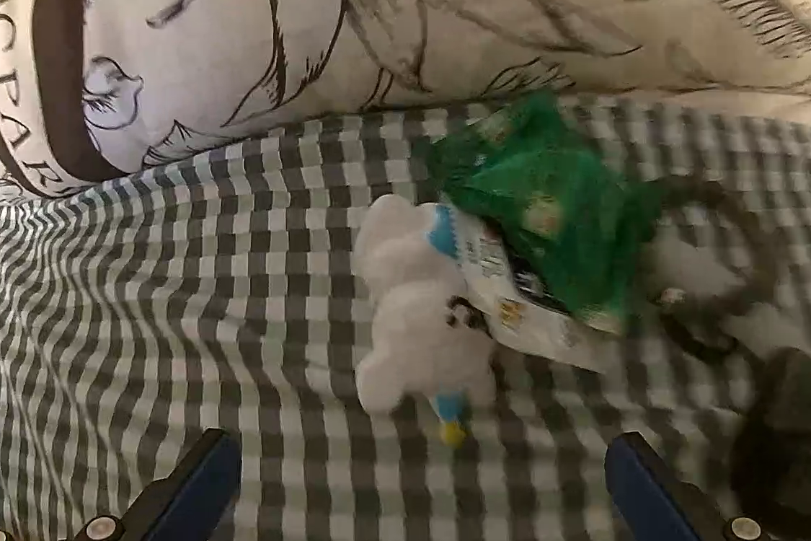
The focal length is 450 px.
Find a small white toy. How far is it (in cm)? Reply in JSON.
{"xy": [432, 342], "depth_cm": 12.8}
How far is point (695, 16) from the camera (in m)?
0.136
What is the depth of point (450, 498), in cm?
14.3
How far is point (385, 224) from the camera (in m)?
0.134
